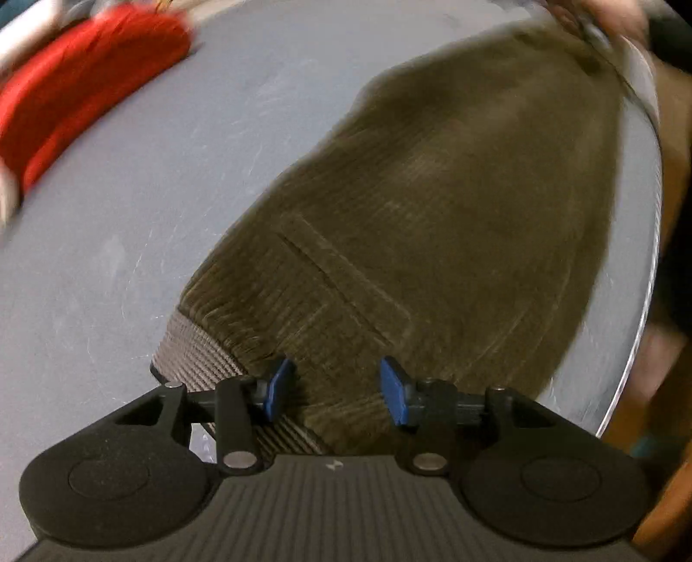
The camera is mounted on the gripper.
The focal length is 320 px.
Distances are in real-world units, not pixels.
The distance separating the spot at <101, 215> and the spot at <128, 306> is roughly 17.2 centimeters.
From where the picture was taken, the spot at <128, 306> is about 22.9 centimeters away.
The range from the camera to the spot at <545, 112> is 22.8 centimeters.
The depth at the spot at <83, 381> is 20.3 centimeters.
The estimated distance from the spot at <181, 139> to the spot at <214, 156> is 9.6 centimeters.
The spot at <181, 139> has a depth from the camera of 34.7 centimeters.
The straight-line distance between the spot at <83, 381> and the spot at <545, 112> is 48.9 centimeters.
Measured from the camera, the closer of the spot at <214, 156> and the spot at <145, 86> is the spot at <214, 156>.
